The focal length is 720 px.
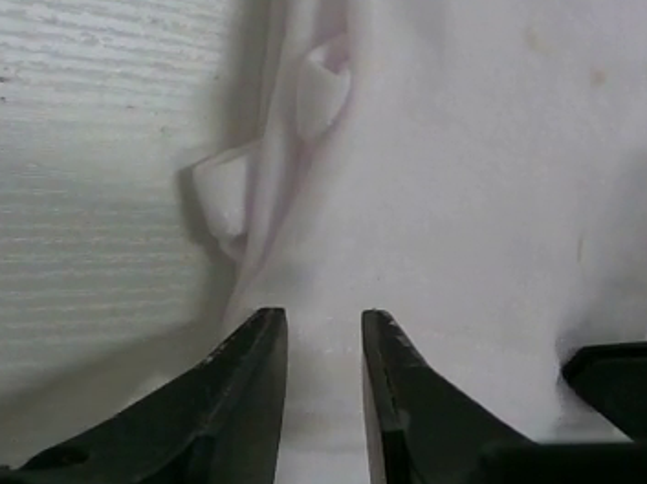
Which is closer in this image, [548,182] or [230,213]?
[230,213]

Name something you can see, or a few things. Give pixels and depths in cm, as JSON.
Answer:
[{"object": "clothes", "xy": [484, 109], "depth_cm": 19.0}]

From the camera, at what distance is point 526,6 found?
0.195m

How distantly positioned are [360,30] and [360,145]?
0.025 m

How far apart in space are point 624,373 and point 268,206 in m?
0.130

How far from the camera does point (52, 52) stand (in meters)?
0.130

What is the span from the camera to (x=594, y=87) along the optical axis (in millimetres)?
224

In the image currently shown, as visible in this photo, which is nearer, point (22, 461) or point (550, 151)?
point (22, 461)

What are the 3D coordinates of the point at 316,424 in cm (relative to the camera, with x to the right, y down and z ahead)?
(-0.2, 4.2, 16.3)

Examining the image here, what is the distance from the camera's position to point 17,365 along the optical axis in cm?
12.9

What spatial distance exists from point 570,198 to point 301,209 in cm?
10.7

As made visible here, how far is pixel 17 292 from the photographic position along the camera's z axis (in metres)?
0.129

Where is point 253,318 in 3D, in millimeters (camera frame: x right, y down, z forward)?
(-13, 15, 138)

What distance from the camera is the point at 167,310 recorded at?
14.9cm

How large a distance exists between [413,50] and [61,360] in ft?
0.339

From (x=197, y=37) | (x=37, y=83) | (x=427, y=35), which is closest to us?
(x=37, y=83)

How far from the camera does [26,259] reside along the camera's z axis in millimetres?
129

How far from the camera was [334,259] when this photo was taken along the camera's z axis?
0.161 m
